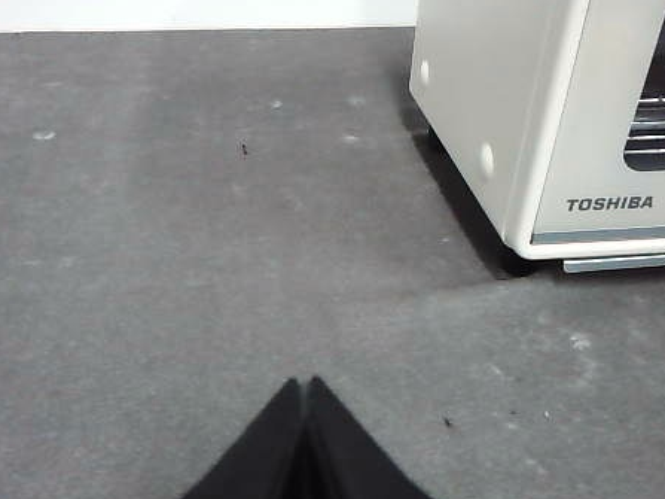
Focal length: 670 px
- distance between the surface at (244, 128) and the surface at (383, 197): 138 millimetres.
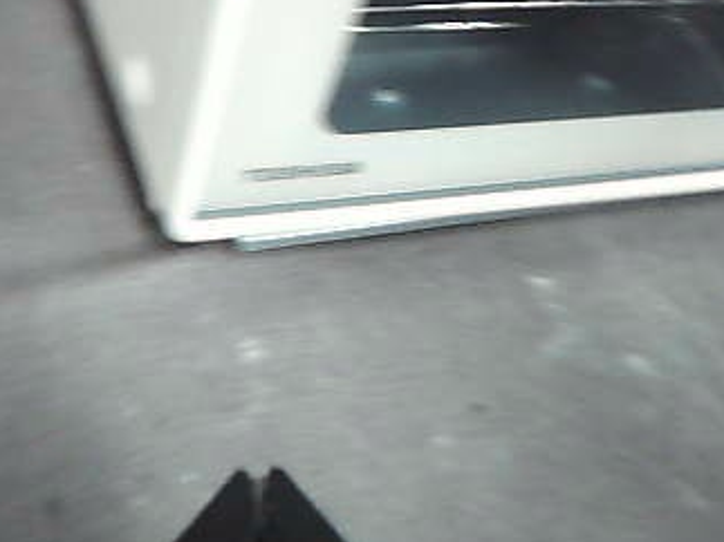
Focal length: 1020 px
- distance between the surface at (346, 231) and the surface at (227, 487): 258 millimetres.
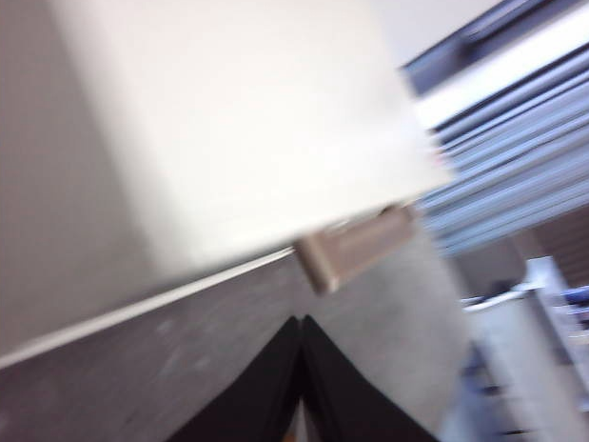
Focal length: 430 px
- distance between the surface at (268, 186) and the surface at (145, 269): 53 millimetres.
